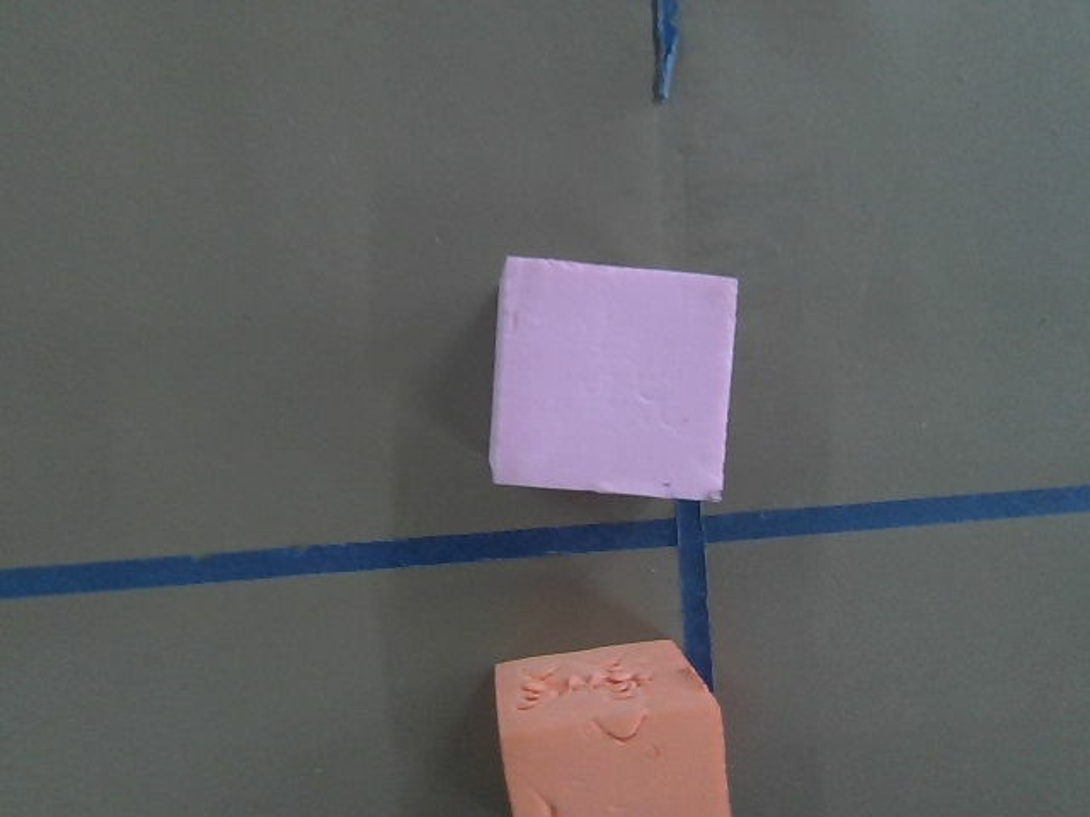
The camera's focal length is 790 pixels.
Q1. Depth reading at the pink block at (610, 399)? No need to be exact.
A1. 8 inches

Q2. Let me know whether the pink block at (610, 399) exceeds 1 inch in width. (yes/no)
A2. Yes

